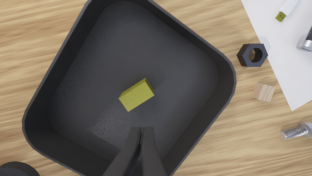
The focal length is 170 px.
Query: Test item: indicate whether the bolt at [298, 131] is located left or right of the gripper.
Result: Right.
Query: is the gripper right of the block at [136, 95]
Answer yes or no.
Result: Yes.
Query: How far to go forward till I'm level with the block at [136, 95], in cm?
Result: 13.8 cm.
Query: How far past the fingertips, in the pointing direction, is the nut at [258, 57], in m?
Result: 0.178 m.
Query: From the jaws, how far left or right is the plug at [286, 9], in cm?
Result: Right 22.8 cm.
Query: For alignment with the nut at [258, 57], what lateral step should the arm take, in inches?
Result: Right 7.4 in.
